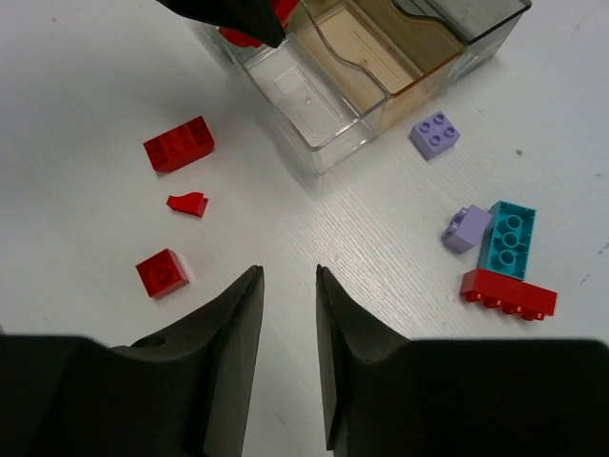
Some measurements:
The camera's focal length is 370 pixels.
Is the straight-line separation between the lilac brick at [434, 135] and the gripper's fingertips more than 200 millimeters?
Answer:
yes
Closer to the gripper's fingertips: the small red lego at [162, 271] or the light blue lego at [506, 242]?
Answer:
the small red lego
